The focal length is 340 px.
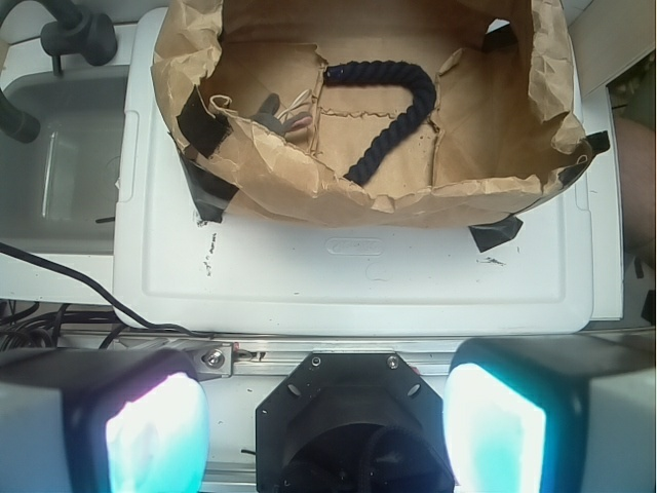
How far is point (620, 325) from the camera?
0.915 ft

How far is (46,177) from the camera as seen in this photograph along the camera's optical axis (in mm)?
359

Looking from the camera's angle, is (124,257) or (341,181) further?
(124,257)

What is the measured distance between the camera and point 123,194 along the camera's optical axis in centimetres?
28.9

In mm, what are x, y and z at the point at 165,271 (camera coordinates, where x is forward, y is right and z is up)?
(286, -125, -17)

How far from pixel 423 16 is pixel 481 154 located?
0.429 ft

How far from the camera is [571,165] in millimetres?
155

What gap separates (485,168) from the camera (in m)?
0.29

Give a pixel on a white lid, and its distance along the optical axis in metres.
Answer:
(359, 277), 0.282 metres

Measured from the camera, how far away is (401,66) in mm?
285

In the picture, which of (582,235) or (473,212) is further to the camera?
(582,235)

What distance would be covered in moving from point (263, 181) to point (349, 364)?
0.17 metres

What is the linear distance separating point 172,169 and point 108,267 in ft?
0.34

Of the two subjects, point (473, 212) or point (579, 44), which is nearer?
point (473, 212)

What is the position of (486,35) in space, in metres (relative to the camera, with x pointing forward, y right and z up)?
(0.282, 0.154, 0.191)

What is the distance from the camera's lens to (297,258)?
284 mm

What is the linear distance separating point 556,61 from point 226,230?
10.10 inches

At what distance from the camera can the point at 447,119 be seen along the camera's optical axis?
0.29m
